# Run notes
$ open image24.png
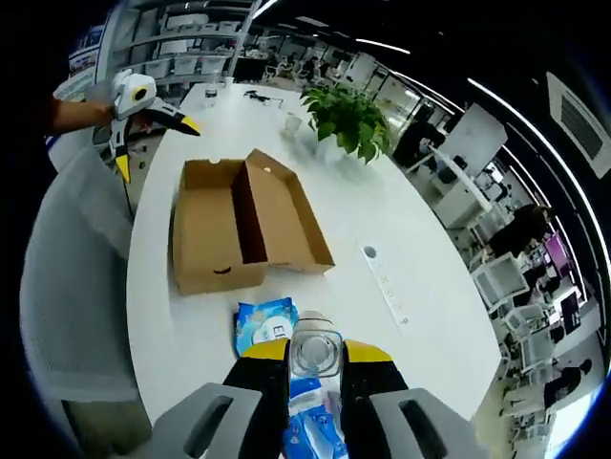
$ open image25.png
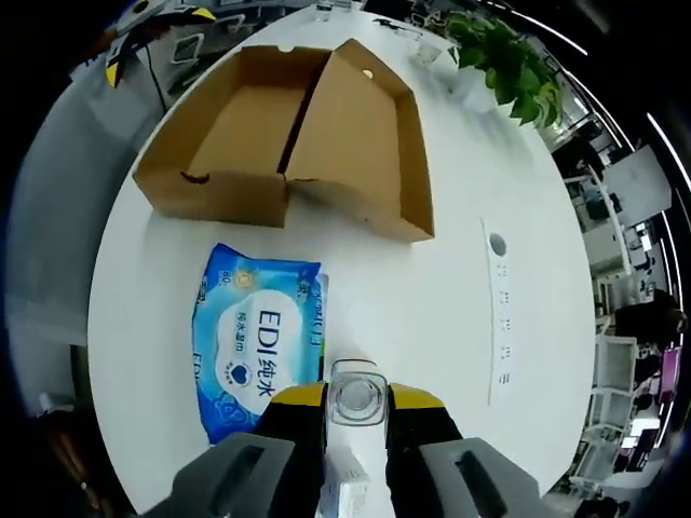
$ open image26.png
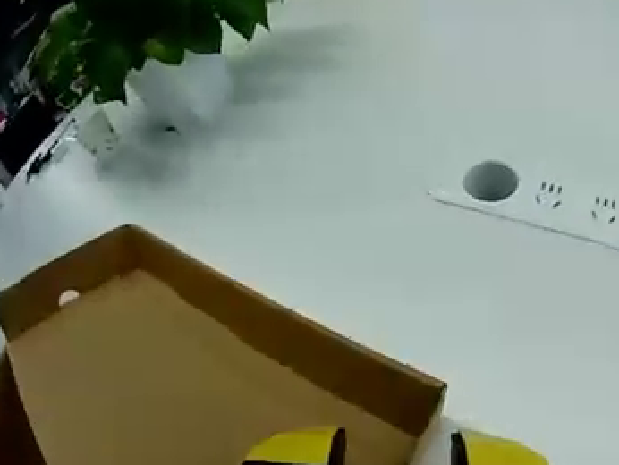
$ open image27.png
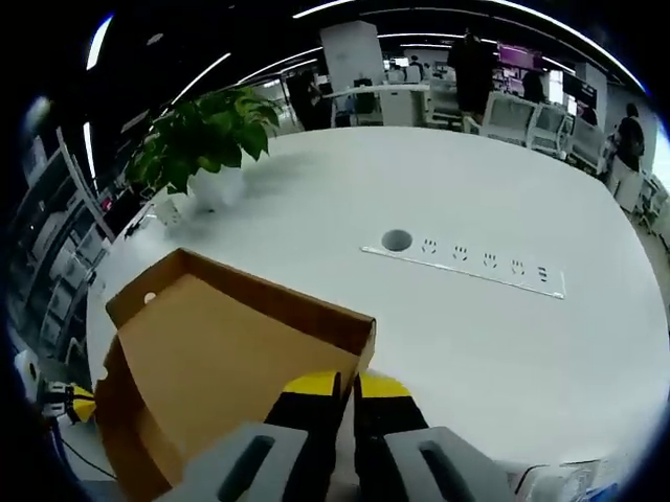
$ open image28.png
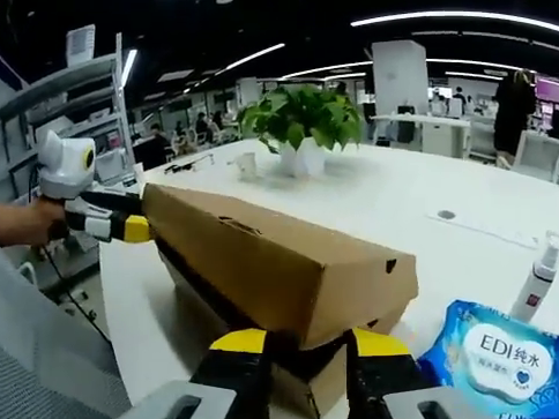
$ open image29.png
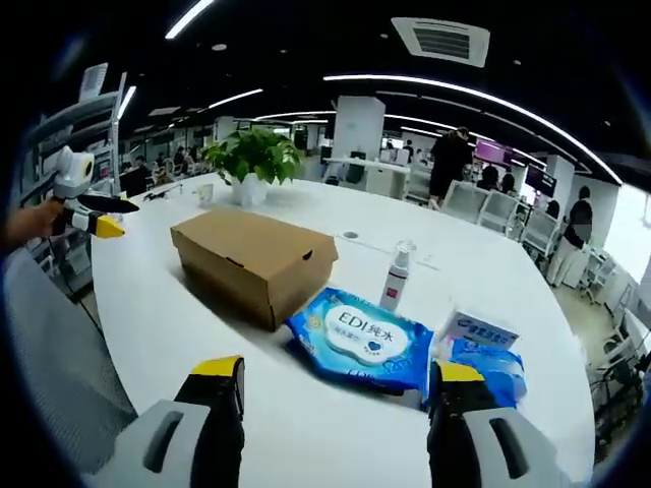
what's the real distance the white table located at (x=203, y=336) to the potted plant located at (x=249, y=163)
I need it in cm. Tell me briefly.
roughly 59.2 centimeters
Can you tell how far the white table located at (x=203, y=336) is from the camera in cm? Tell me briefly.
Around 24.9 centimeters.
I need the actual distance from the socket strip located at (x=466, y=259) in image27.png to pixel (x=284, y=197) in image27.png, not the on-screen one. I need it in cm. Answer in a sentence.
The distance is about 38.0 centimeters.
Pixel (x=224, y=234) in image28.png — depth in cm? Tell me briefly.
Looks like 14.0 centimeters.
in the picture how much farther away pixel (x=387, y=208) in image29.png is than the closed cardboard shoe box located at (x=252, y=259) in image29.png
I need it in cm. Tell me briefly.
by 60.7 centimeters
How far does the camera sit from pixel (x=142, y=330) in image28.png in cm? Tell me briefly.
Close to 26.6 centimeters.
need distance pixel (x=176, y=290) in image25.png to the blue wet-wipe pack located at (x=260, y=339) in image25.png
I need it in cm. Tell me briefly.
Estimated: 11.6 centimeters.
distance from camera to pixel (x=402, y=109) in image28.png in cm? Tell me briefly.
Close to 448.1 centimeters.
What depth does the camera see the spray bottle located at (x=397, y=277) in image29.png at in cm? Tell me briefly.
Depth: 28.6 centimeters.
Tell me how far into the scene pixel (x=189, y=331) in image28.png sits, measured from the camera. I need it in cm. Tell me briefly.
Close to 26.4 centimeters.
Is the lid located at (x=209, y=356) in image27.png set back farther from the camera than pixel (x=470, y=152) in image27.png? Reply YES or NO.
NO.
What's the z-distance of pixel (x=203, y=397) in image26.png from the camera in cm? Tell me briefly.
Maybe 19.7 centimeters.
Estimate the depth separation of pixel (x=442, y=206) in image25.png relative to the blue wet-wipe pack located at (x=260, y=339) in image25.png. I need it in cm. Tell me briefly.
12.8 centimeters.
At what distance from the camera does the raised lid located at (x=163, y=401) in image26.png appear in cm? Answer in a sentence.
The camera is 19.6 centimeters from the raised lid located at (x=163, y=401) in image26.png.
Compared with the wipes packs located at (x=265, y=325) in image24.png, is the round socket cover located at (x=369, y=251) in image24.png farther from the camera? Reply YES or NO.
YES.
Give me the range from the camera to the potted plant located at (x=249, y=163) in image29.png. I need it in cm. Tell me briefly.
About 63.4 centimeters from the camera.
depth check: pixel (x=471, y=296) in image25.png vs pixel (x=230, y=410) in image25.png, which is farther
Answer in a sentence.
The farther one is pixel (x=471, y=296) in image25.png.
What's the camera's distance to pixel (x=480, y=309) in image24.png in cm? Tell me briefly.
Maybe 64.8 centimeters.
